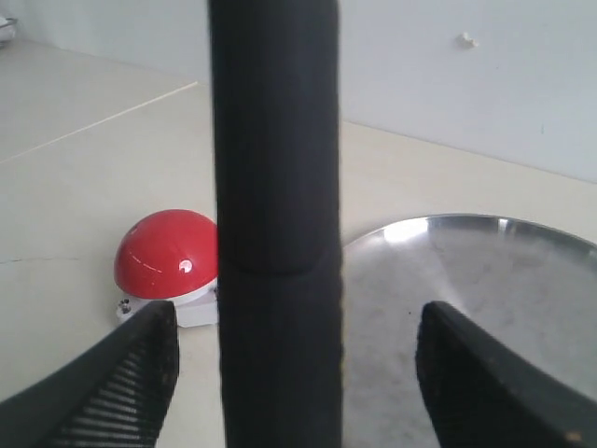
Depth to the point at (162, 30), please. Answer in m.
Around 0.831m.
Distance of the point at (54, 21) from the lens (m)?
Around 1.097m.
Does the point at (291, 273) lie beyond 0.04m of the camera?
yes
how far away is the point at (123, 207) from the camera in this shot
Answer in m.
It's about 0.516m away.
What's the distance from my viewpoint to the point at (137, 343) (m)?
Approximately 0.093m.
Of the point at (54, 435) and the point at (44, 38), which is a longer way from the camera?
The point at (44, 38), I'd say.
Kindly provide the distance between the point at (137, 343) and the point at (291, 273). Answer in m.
Looks like 0.041m.
